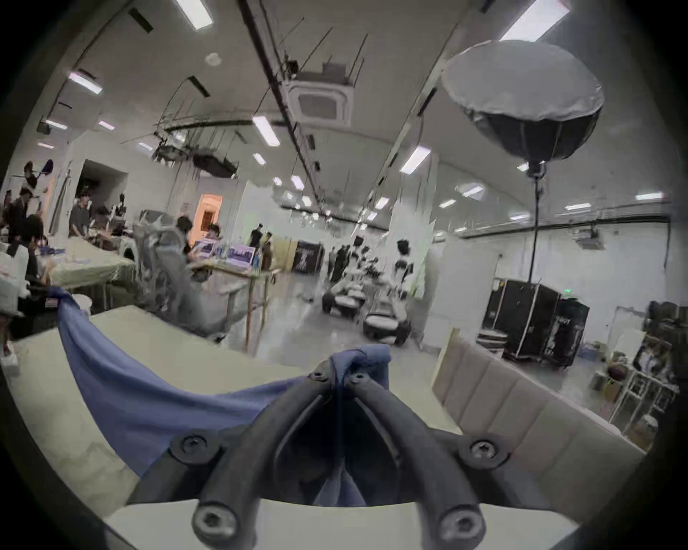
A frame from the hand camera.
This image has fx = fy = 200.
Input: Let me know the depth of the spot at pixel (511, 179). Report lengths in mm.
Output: 4441 millimetres.
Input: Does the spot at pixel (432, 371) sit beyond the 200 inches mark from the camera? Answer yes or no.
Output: No.
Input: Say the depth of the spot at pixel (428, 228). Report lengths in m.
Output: 3.517 metres.
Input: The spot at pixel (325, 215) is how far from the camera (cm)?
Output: 748.6 centimetres.
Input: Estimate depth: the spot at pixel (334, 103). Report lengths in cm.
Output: 231.1 centimetres.
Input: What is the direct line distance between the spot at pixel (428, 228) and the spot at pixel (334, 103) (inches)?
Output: 105.0 inches.
